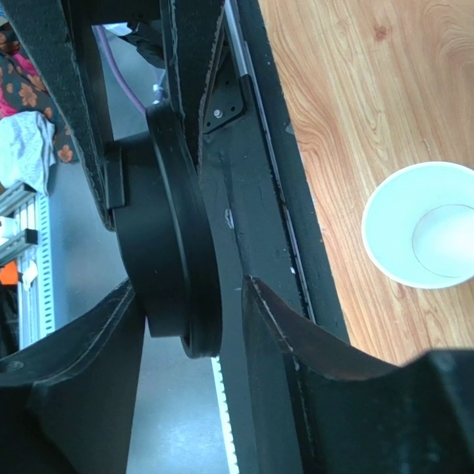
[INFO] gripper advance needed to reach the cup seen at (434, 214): 17 cm.
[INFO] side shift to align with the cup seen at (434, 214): Right by 21 cm.
